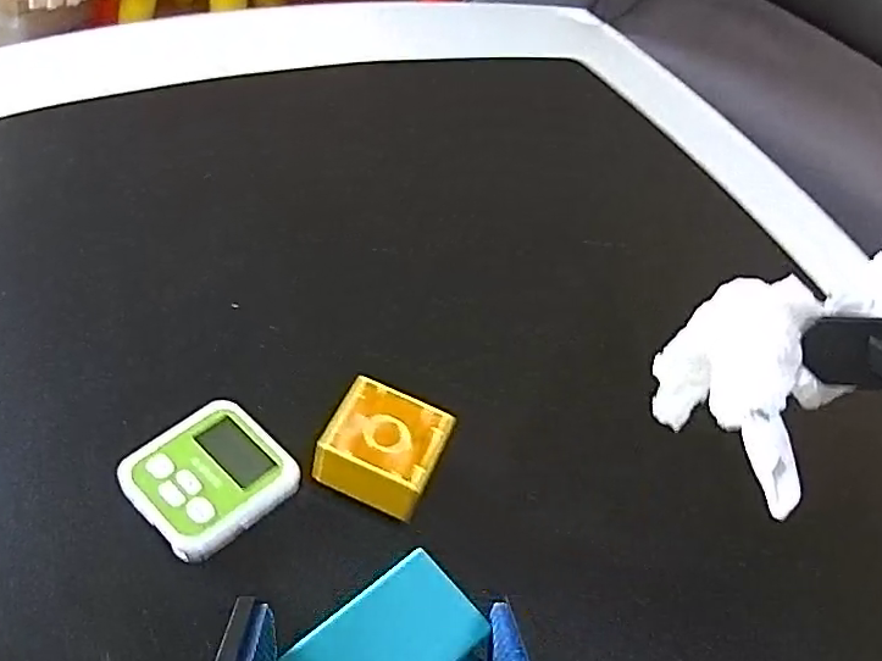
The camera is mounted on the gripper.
Question: Must the tissue go left or right to be in the horizontal centre of the picture?
Answer: left

Question: Does the yellow block at (382,446) measure more than 2 centimeters in width? (Y/N)
Answer: Y

Question: Versus the yellow block at (382,446), is the green timer further right or further left in the image?
Answer: left

Question: Where is the green timer vertically in the frame compared to the tissue, up or down?
Answer: down

